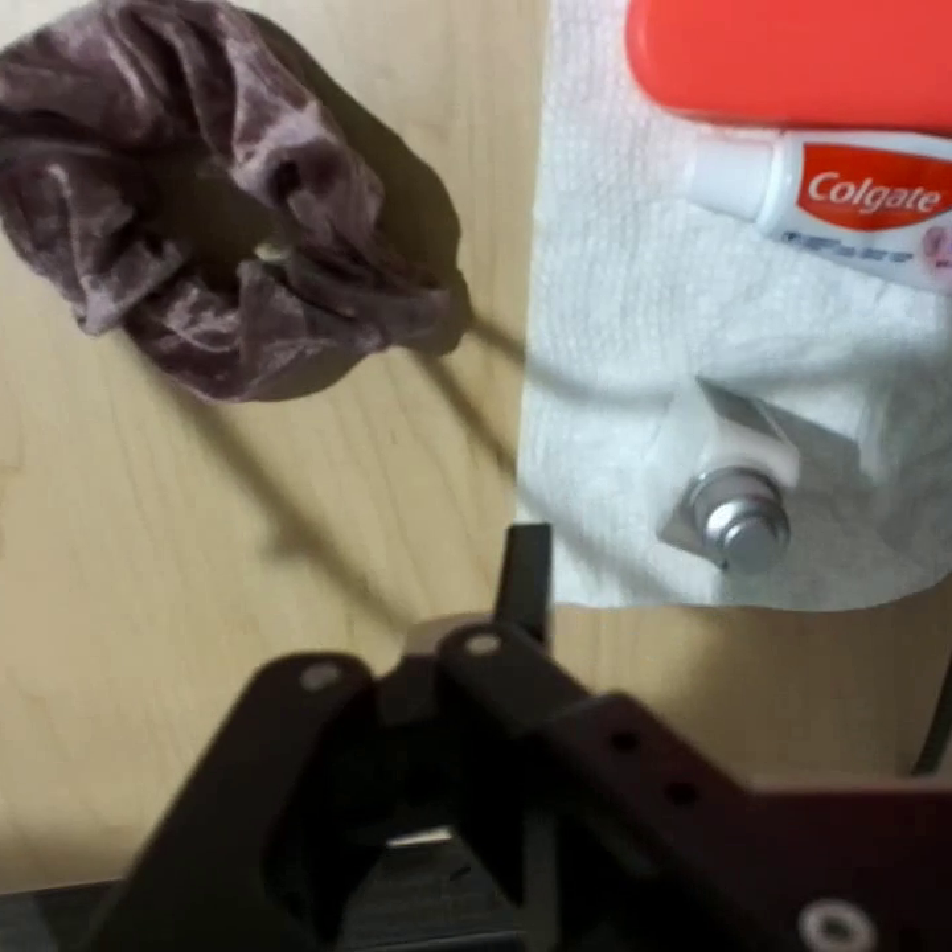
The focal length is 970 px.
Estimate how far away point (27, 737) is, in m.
0.288
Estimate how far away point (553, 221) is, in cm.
24.4
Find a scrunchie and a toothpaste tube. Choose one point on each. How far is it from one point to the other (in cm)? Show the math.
Scrunchie: pixel (148, 77), depth ≈ 21.4 cm
Toothpaste tube: pixel (923, 209), depth ≈ 23.3 cm
Offset across the image ≈ 17.9 cm
Depth offset = 23.3 - 21.4 = 1.9 cm
Distance = sqrt(offset across the image^2 + depth offset^2) = sqrt(17.9^2 + 1.9^2) = 18.0 cm
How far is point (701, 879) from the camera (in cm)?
7.4
